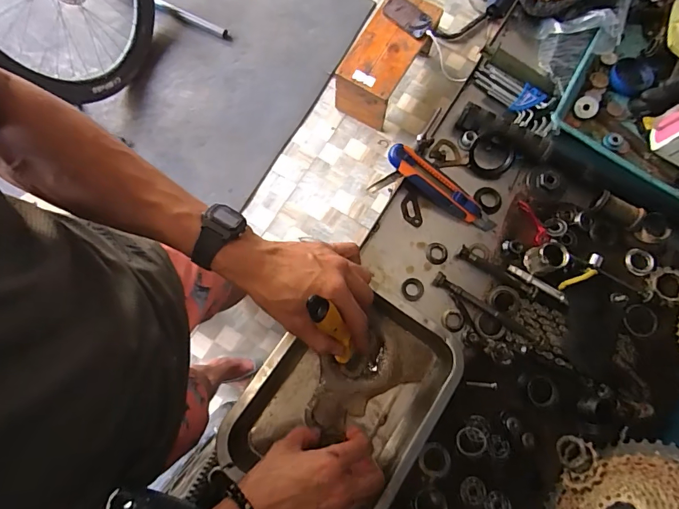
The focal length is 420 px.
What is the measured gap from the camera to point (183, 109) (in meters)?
1.55

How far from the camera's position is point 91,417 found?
0.34 meters

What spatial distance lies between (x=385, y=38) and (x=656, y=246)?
116.5 centimetres

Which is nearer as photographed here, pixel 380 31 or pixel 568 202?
pixel 568 202

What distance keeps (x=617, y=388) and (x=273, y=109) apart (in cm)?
142.0

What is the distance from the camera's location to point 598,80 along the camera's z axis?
1.922 ft

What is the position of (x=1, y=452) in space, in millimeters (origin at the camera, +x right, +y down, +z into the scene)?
(-201, 118, 248)

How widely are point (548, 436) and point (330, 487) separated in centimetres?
27.1

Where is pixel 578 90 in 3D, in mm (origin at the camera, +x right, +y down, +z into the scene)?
(329, -226, 574)

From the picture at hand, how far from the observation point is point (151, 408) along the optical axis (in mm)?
450

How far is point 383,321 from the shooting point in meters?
0.51

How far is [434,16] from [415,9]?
0.231 feet

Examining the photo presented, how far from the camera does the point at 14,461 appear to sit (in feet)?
0.85

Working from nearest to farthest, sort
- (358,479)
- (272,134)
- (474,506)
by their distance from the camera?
(358,479) → (474,506) → (272,134)

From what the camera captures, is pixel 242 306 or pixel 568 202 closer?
pixel 568 202

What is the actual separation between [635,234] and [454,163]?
9.68 inches

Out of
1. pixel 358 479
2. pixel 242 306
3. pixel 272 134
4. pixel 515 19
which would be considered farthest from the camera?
pixel 272 134

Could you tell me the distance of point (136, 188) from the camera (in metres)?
0.36

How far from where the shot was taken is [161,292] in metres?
0.52

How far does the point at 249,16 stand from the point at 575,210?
5.213ft

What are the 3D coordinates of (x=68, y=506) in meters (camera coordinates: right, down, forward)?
(-0.224, 0.208, 0.345)

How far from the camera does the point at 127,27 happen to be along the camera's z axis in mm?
1568

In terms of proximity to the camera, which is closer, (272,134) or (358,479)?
(358,479)
